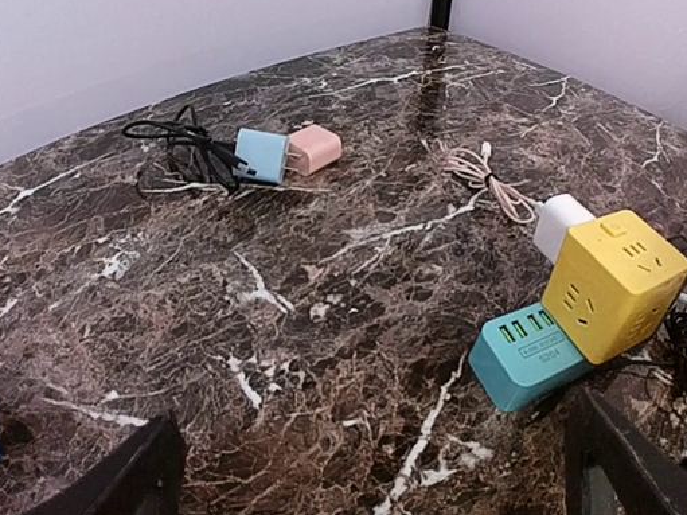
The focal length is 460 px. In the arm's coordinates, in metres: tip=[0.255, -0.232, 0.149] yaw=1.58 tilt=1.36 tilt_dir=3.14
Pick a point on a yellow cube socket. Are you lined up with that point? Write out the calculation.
Yellow cube socket: at (615, 284)
Going straight down, the gripper lands: below the image
Offset right in the image ≈ 0.138 m
Offset up in the image ≈ 0.099 m
Image right, in the arm's axes = (cos(yaw), sin(yaw)) = (cos(1.58), sin(1.58)) = (-0.009, 1.000)
Image up, in the arm's axes = (-sin(yaw), cos(yaw)) = (-1.000, -0.009)
Move = offset right × image right + offset up × image up = 0.138 × (-0.009, 1.000) + 0.099 × (-1.000, -0.009) = (-0.100, 0.137) m
New position = tip + move = (0.255, -0.232) + (-0.100, 0.137) = (0.155, -0.095) m
Distance to move = √((-0.100)² + 0.137²) = 0.170 m
Lined up (within 0.02 m)? 0.170 ≥ 0.02, so no
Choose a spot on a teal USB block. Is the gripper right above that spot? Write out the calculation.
Teal USB block: at (531, 355)
Going straight down, the gripper lands: below the image
Offset right in the image ≈ 0.109 m
Offset up in the image ≈ 0.097 m
Image right, in the arm's axes = (cos(yaw), sin(yaw)) = (cos(1.58), sin(1.58)) = (-0.009, 1.000)
Image up, in the arm's axes = (-sin(yaw), cos(yaw)) = (-1.000, -0.009)
Move = offset right × image right + offset up × image up = 0.109 × (-0.009, 1.000) + 0.097 × (-1.000, -0.009) = (-0.098, 0.108) m
New position = tip + move = (0.255, -0.232) + (-0.098, 0.108) = (0.157, -0.124) m
Distance to move = √((-0.098)² + 0.108²) = 0.146 m
Lined up (within 0.02 m)? 0.146 ≥ 0.02, so no
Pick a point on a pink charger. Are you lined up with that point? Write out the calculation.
Pink charger: at (316, 148)
Going straight down, the gripper lands: below the image
Offset right in the image ≈ -0.024 m
Offset up in the image ≈ 0.315 m
Image right, in the arm's axes = (cos(yaw), sin(yaw)) = (cos(1.58), sin(1.58)) = (-0.009, 1.000)
Image up, in the arm's axes = (-sin(yaw), cos(yaw)) = (-1.000, -0.009)
Move = offset right × image right + offset up × image up = -0.024 × (-0.009, 1.000) + 0.315 × (-1.000, -0.009) = (-0.315, -0.027) m
New position = tip + move = (0.255, -0.232) + (-0.315, -0.027) = (-0.060, -0.259) m
Distance to move = √((-0.315)² + (-0.027)²) = 0.316 m
Lined up (within 0.02 m)? 0.316 ≥ 0.02, so no
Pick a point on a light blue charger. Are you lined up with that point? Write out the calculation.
Light blue charger: at (262, 156)
Going straight down, the gripper lands: below the image
Offset right in the image ≈ -0.068 m
Offset up in the image ≈ 0.290 m
Image right, in the arm's axes = (cos(yaw), sin(yaw)) = (cos(1.58), sin(1.58)) = (-0.009, 1.000)
Image up, in the arm's axes = (-sin(yaw), cos(yaw)) = (-1.000, -0.009)
Move = offset right × image right + offset up × image up = -0.068 × (-0.009, 1.000) + 0.290 × (-1.000, -0.009) = (-0.289, -0.071) m
New position = tip + move = (0.255, -0.232) + (-0.289, -0.071) = (-0.034, -0.303) m
Distance to move = √((-0.289)² + (-0.071)²) = 0.298 m
Lined up (within 0.02 m)? 0.298 ≥ 0.02, so no
